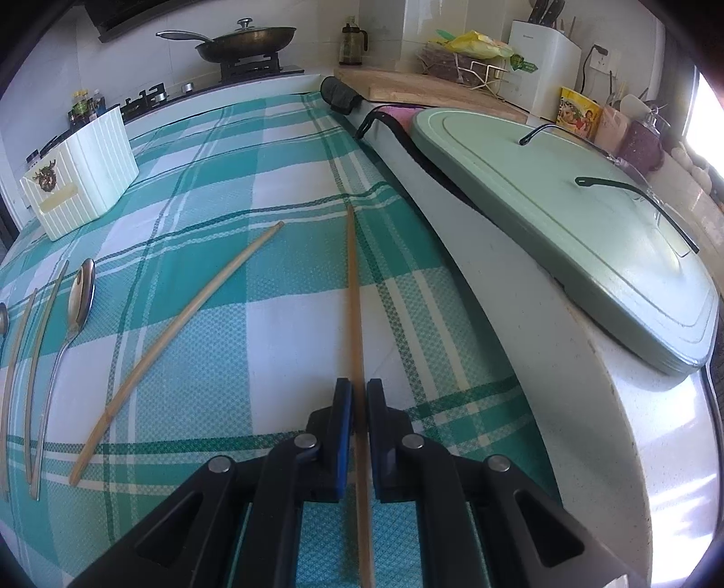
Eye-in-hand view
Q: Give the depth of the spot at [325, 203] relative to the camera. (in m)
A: approx. 0.21 m
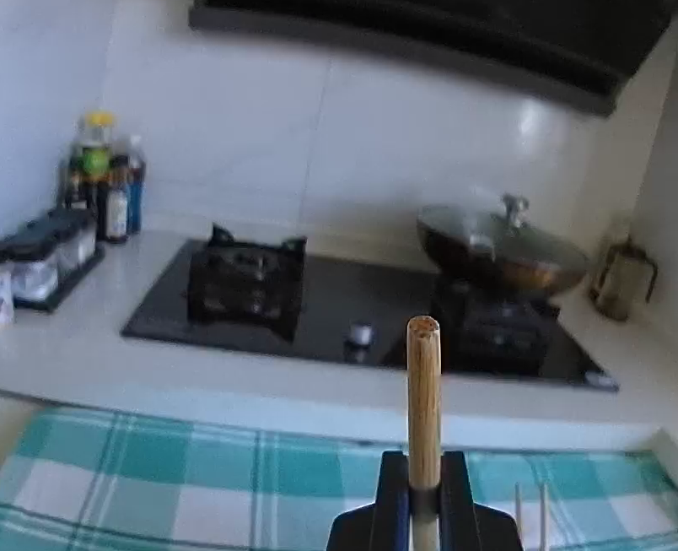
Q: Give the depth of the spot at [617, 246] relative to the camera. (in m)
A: approx. 1.05 m
